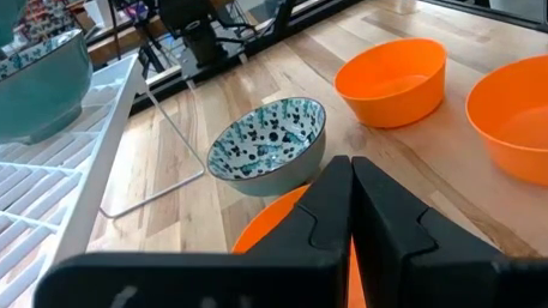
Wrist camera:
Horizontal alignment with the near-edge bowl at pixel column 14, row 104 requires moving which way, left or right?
left
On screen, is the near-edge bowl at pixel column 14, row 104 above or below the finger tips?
above
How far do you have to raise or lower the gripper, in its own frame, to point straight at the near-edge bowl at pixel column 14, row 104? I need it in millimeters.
down: 28 mm
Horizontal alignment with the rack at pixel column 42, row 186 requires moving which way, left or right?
left
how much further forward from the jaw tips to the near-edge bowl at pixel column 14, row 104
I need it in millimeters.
142 mm
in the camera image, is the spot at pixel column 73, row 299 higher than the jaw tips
no
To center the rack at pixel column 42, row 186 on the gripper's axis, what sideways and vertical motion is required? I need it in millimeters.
left: 176 mm; down: 65 mm
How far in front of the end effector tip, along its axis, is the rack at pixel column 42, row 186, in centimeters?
10.2 cm
